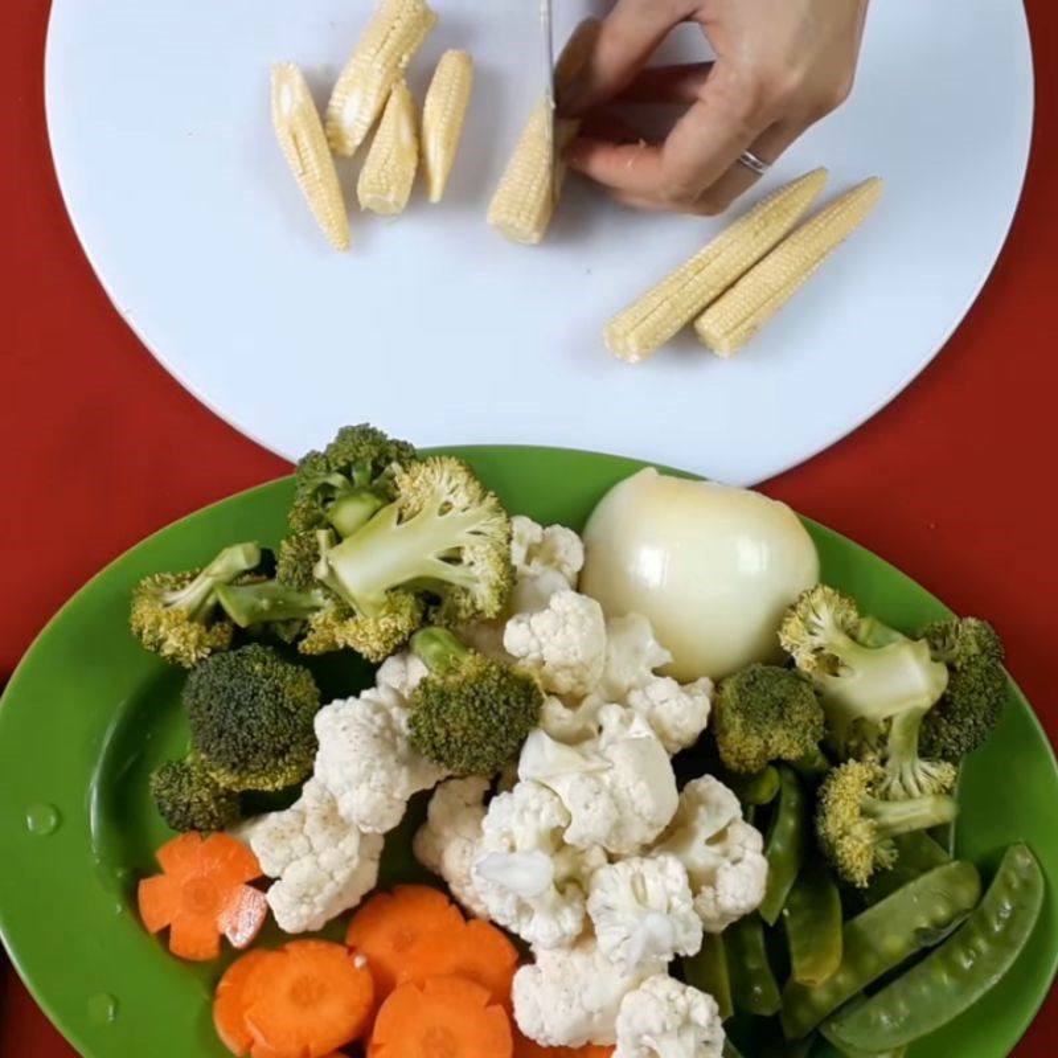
Query: i need the depth for the snow pea at pixel column 952, row 964
Result: 697 mm
Query: i need the depth for the cauliflower floret at pixel column 533, row 868
Result: 649 mm
Query: i need the depth for the cut baby corn piece at pixel column 538, row 156
Result: 762 mm
